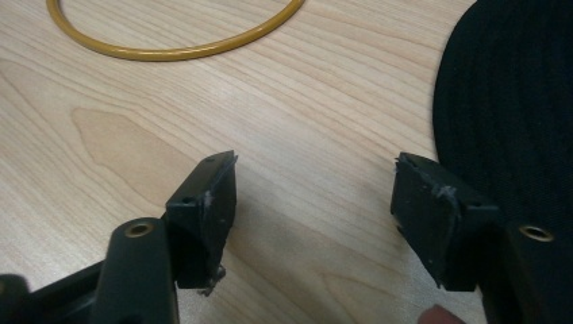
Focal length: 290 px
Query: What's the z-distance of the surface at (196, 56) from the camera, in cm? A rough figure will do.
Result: 15 centimeters
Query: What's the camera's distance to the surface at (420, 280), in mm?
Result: 100 millimeters
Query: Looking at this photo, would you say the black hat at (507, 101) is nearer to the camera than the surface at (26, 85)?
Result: Yes
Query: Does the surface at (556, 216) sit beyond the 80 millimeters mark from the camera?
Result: Yes
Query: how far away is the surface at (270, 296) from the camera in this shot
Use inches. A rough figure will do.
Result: 4 inches
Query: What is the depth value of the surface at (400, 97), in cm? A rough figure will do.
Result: 14 centimeters
